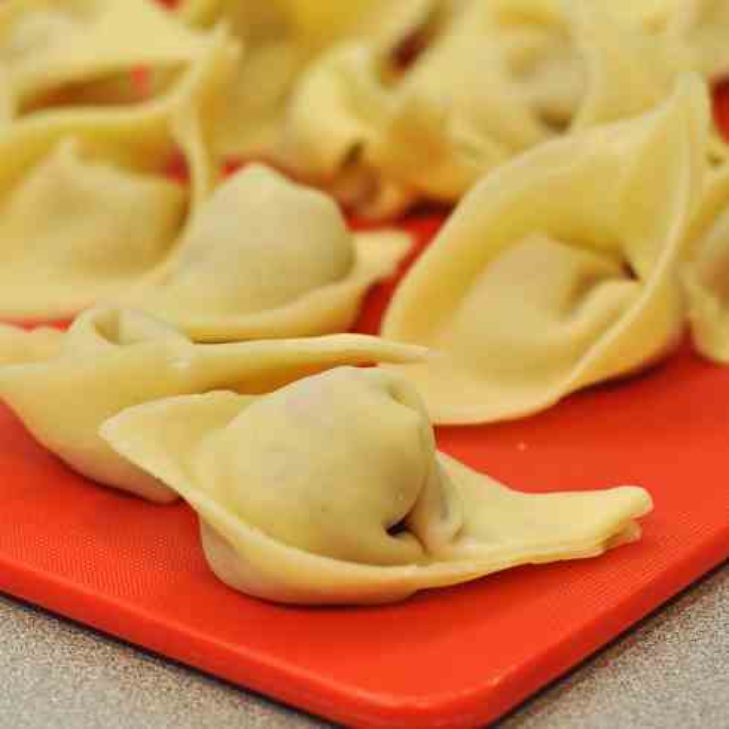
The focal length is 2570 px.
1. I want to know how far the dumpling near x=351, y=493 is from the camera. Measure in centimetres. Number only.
24.1
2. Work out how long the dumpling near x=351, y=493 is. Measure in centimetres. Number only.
5.2
